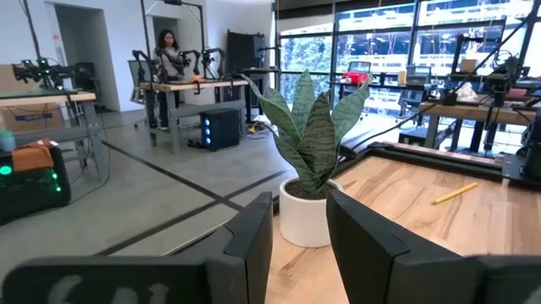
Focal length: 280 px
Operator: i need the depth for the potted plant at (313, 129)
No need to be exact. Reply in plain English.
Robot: Roughly 33 centimeters from the viewpoint.
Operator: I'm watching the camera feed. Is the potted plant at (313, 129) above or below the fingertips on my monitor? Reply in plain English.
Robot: The potted plant at (313, 129) appears above the fingertips in the image.
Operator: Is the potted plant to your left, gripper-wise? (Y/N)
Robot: N
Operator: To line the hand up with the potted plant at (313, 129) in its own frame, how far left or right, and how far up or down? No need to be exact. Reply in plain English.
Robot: It's 4 centimeters right and 3 centimeters down.
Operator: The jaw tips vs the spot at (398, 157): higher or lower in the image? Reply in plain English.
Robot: The jaw tips are lower in the image.
